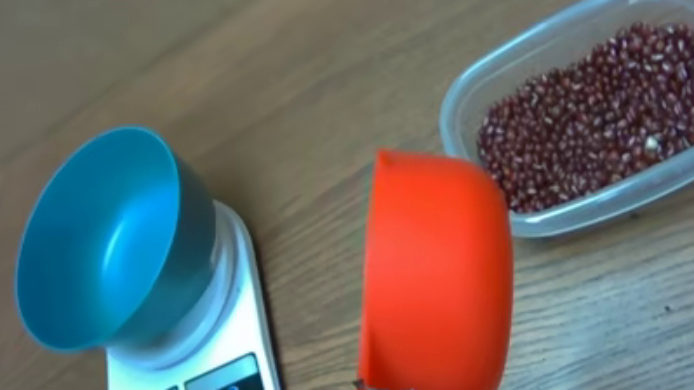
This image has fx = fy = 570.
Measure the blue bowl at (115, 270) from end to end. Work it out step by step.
Physical size ≈ 16.3 cm
Endpoints: (30, 332), (191, 171)
Size in the image = √((191 − 30)² + (332 − 171)²) = 228 px
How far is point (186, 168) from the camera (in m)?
0.40
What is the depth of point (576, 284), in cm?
33.7
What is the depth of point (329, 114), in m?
0.47
